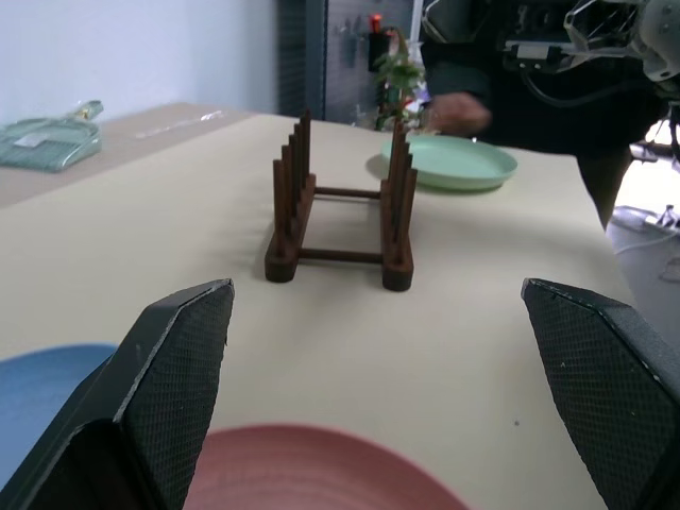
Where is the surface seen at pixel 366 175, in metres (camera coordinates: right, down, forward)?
(0.034, -0.111, 0.552)

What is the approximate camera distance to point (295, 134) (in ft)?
1.143

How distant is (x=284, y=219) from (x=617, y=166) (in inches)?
36.38

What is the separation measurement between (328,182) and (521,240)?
0.233 metres

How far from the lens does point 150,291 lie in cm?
30.6

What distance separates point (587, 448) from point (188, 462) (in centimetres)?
7.2

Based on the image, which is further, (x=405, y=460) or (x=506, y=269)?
(x=506, y=269)

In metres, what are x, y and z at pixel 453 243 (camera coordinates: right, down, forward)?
(0.107, -0.016, 0.398)

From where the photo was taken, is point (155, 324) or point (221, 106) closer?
point (155, 324)

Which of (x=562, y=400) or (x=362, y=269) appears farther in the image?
(x=362, y=269)

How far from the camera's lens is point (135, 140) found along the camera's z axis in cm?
63.5

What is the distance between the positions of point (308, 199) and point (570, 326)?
1.167 ft

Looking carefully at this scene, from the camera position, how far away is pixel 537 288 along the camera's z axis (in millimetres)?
98

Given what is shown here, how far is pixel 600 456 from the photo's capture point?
73 mm

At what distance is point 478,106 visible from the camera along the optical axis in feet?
2.432

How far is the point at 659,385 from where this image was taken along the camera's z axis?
6.1cm

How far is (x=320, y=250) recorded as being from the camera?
13.81 inches
